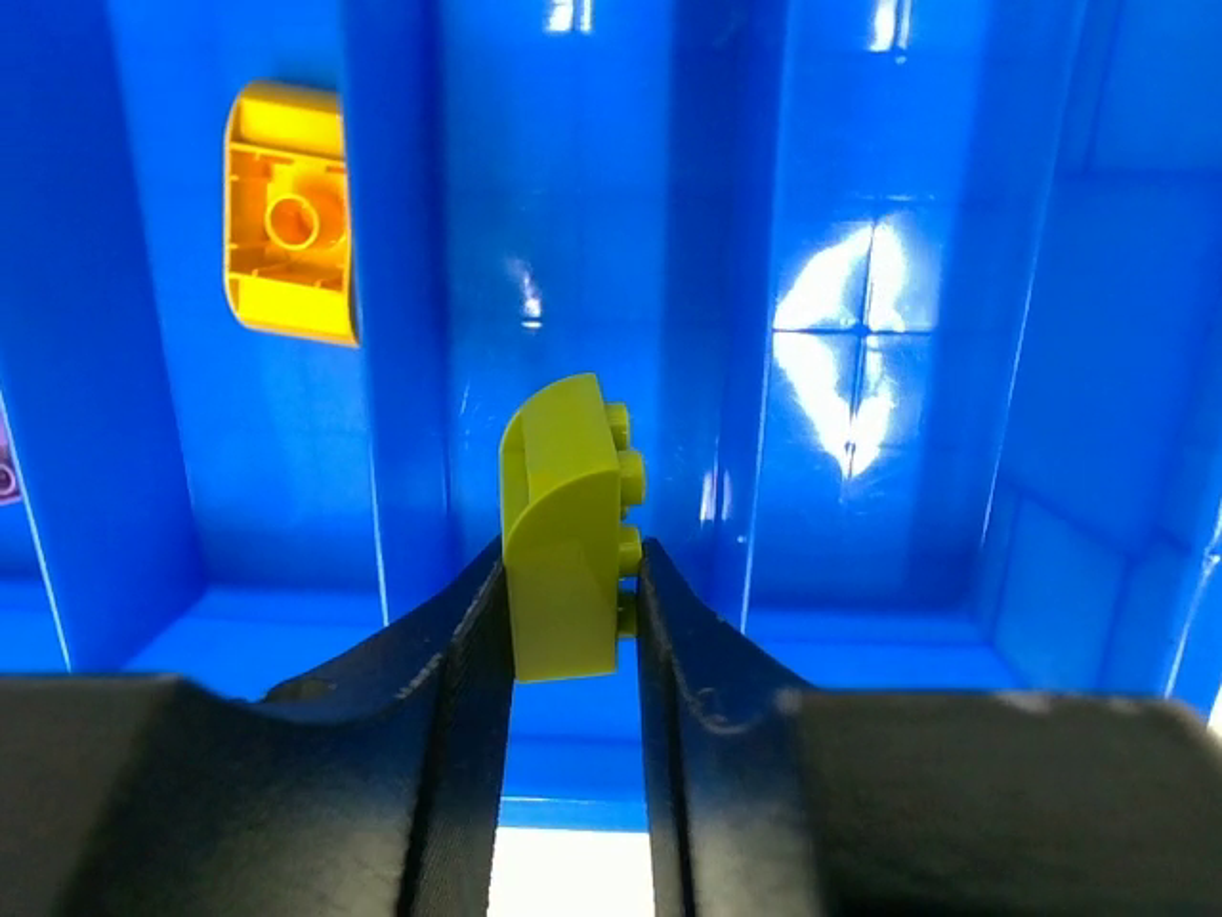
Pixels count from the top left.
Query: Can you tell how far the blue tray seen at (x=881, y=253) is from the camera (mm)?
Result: About 199 mm.
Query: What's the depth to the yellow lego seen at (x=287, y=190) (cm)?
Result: Looks like 18.0 cm.
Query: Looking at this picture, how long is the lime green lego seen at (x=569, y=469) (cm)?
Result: around 5.6 cm
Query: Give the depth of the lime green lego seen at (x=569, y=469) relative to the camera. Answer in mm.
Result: Its depth is about 123 mm.
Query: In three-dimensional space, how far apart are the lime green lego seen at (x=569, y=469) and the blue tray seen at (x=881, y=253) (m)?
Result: Around 0.124 m, point to point.
